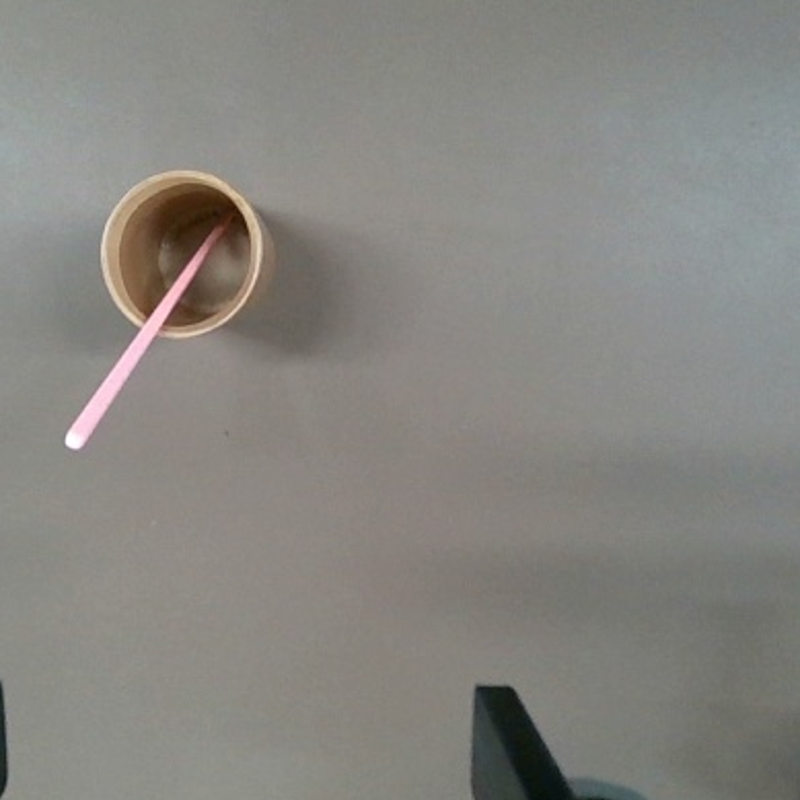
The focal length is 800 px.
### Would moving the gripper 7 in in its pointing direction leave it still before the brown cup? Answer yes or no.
Yes.

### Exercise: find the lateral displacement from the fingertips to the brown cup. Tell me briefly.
Looks like 3.0 in left.

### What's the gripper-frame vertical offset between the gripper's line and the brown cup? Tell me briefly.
The brown cup is 4.3 in up.

